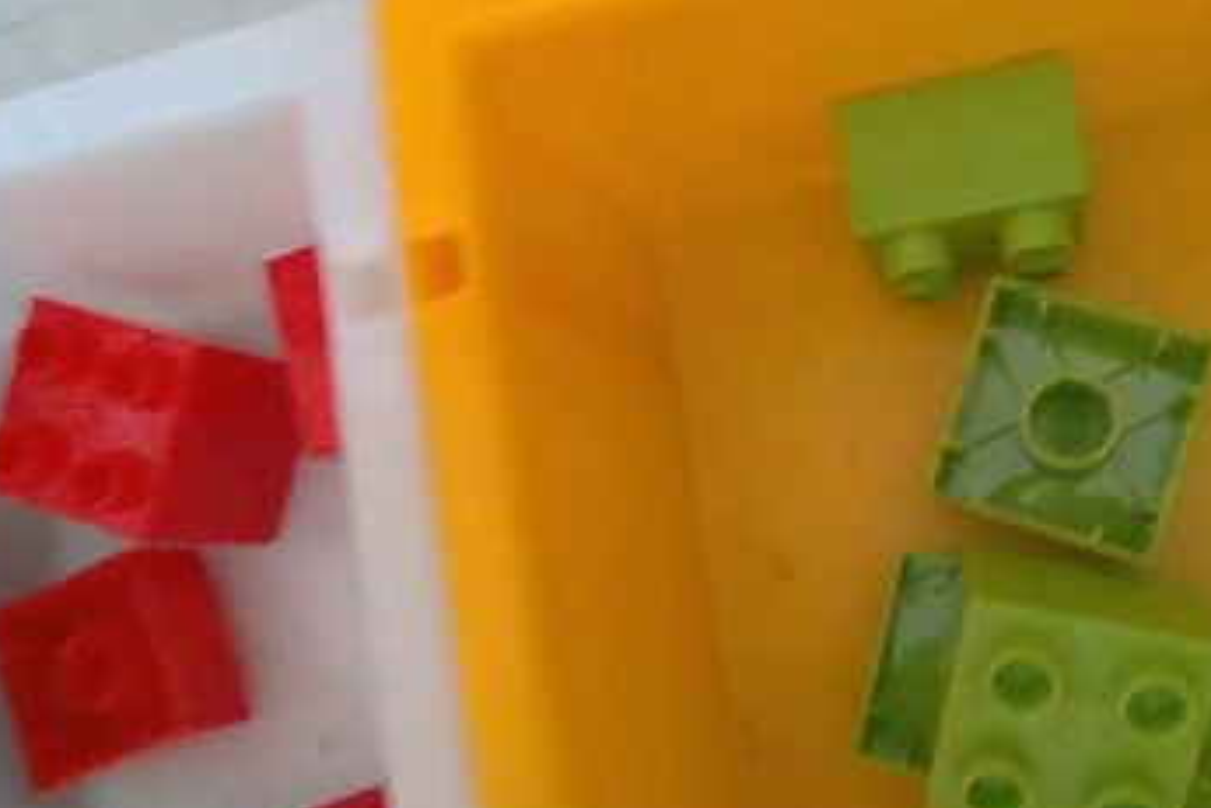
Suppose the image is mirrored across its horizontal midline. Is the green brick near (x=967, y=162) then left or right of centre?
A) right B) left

A)

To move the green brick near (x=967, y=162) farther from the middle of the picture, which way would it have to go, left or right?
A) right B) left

A)

